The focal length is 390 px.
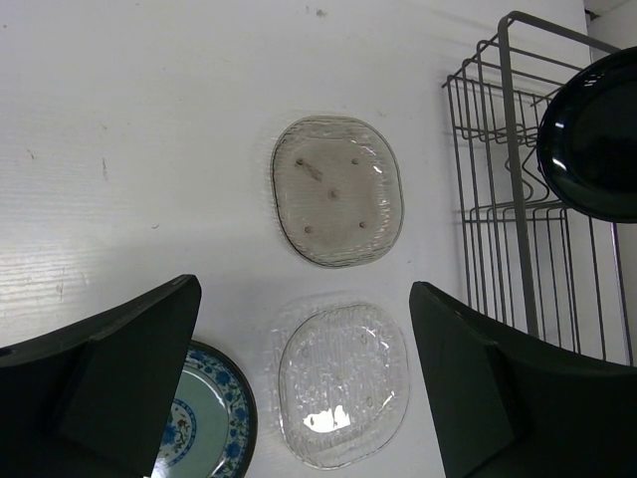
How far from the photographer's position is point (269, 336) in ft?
1.133

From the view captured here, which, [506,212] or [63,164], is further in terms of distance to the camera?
[506,212]

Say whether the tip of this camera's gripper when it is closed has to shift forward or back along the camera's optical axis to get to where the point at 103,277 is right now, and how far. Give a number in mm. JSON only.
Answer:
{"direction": "forward", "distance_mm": 139}

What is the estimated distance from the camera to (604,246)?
2.034 feet

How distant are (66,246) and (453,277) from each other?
0.385 m

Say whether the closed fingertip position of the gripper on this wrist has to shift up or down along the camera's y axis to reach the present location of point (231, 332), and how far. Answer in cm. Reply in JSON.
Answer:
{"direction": "down", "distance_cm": 5.9}

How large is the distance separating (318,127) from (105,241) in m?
0.218

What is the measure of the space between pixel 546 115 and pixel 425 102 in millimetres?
130

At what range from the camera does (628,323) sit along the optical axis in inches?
25.07

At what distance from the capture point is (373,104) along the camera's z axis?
1.389ft

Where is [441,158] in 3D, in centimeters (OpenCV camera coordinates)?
(14.6, -10.0, 46.4)

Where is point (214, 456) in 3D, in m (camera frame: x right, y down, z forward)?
(-0.083, 0.171, 0.310)

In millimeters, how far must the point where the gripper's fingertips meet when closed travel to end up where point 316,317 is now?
225

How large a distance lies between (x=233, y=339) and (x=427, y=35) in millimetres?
415

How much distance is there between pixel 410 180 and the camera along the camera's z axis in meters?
0.439

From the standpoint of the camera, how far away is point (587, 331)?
57.7 centimetres

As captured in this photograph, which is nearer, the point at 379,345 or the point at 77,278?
the point at 77,278

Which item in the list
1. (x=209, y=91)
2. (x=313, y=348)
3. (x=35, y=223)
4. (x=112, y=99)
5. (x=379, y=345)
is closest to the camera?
(x=35, y=223)

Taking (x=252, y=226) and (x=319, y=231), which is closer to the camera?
(x=252, y=226)

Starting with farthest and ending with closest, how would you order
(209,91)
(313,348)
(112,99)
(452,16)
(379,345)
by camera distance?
(452,16) > (379,345) > (313,348) > (209,91) > (112,99)

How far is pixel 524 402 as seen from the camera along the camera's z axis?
67 mm

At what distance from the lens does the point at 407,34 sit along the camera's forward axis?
17.96 inches

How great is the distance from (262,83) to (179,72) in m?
0.074

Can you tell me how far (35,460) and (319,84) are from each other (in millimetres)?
383

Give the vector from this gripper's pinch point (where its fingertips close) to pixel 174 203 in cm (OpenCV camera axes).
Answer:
(-11.1, -4.8, 16.7)

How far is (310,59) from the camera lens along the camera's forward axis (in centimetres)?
38.9

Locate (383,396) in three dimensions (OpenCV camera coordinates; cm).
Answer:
(6.6, 15.7, 39.6)
